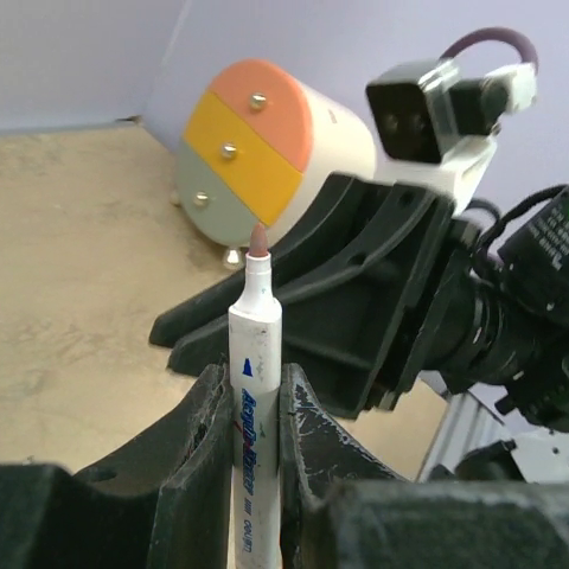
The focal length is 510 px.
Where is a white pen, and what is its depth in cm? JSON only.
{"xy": [256, 357], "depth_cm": 11.6}
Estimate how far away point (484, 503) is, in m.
0.03
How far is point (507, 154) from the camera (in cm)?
68.0
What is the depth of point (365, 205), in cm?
23.8
